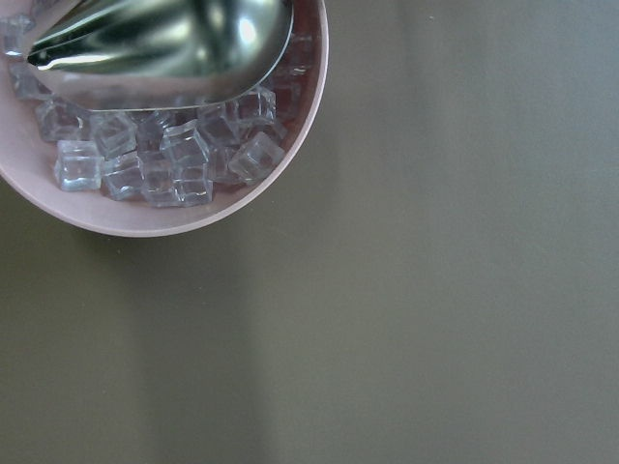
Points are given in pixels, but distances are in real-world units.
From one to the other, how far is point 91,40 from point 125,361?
228 mm

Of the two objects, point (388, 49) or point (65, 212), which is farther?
point (388, 49)

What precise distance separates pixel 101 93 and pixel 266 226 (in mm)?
140

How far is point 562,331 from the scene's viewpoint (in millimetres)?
336

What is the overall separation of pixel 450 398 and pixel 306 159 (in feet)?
0.693

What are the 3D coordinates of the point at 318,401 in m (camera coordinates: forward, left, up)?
(0.341, -0.006, -0.131)

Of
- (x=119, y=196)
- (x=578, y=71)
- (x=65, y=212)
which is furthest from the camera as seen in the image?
(x=578, y=71)

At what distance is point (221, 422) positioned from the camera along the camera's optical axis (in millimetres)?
343

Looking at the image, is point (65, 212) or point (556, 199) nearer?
point (65, 212)

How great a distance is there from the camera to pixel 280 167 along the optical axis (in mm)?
236

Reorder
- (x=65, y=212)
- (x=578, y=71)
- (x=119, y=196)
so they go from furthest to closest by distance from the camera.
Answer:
1. (x=578, y=71)
2. (x=119, y=196)
3. (x=65, y=212)

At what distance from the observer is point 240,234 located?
1.103 ft

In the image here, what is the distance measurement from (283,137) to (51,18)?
5.64 inches

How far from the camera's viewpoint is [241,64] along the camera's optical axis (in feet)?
0.764

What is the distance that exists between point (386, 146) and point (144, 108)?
0.554 feet

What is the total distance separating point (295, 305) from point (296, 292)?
0.010m

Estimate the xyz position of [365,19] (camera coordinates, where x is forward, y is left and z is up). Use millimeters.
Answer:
(327, -40, 154)

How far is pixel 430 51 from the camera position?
1.074 ft

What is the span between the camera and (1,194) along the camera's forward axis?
0.337 meters

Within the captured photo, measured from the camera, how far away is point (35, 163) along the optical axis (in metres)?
0.262

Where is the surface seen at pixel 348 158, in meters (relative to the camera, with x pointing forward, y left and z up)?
(0.332, -0.028, 0.054)

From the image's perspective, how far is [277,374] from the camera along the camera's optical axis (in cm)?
34.1

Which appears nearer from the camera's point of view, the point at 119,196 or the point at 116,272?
the point at 119,196
